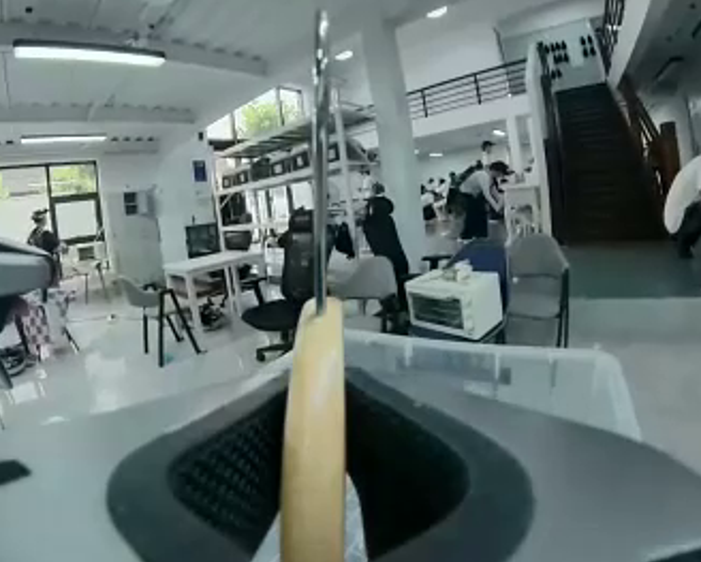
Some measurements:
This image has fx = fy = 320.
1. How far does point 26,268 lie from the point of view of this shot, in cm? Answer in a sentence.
The camera is separated from point 26,268 by 18.2 cm.
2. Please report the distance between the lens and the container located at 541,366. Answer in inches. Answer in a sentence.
The container located at 541,366 appears at a camera distance of 15.6 in.
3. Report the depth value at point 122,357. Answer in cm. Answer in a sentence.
Along the camera's viewing axis, point 122,357 is 258.5 cm out.
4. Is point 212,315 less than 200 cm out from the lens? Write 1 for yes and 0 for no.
0
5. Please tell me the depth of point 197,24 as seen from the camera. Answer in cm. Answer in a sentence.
From the viewpoint of this photo, point 197,24 is 199.7 cm away.
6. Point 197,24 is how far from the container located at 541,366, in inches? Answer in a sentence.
The actual distance between the container located at 541,366 and point 197,24 is close to 124.7 in.
